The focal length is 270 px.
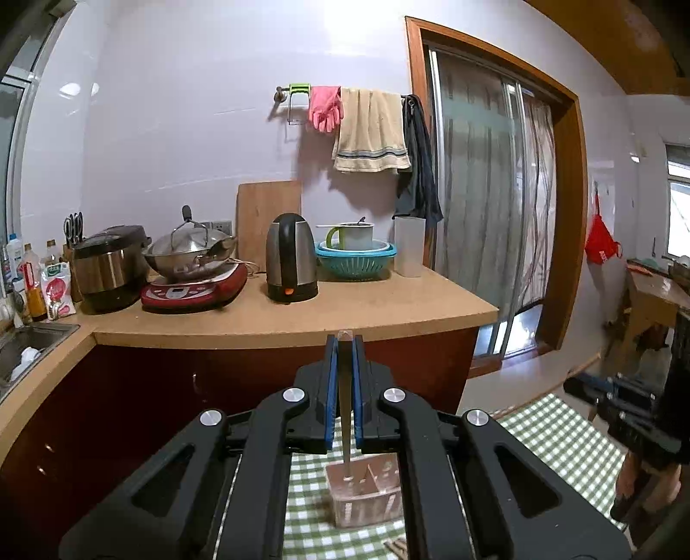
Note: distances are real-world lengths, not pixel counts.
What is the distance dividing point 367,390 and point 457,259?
158.6 cm

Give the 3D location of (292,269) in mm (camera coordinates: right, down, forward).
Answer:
(-136, -22, 679)

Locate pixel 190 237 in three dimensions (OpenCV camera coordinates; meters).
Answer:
(-0.416, -0.110, 0.627)

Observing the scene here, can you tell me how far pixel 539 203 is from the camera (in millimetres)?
1538

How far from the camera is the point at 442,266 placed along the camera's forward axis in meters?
1.506

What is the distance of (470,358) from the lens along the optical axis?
69.5 cm

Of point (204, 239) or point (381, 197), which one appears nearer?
point (204, 239)

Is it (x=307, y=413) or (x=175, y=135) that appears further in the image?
(x=175, y=135)

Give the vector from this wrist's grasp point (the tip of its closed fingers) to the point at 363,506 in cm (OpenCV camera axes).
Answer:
(2.3, 25.3, 11.3)

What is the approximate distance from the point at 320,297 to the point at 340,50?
3.501 ft

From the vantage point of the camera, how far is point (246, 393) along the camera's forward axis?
59.0 centimetres

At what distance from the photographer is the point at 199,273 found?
686 millimetres

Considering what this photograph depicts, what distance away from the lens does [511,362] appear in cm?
161.1

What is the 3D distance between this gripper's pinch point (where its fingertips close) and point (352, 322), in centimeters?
46.8

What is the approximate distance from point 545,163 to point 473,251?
100.7 cm

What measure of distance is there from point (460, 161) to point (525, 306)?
1285 millimetres

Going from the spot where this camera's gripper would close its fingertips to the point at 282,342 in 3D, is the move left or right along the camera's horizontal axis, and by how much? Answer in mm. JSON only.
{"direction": "left", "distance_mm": 134}

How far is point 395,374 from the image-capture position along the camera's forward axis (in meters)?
0.649

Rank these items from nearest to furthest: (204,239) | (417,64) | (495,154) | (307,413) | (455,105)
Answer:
(307,413)
(204,239)
(417,64)
(455,105)
(495,154)

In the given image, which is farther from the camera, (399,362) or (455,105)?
(455,105)

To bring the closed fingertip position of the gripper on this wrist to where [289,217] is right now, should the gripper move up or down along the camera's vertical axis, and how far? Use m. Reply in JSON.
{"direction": "up", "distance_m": 0.193}

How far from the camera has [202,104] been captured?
0.827 meters

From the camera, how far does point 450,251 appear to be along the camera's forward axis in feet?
4.885

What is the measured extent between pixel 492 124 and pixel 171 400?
2090mm

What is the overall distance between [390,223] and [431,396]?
0.719 metres

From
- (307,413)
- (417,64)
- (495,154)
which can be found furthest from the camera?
(495,154)

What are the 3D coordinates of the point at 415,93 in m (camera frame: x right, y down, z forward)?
(0.311, -0.821, 0.948)
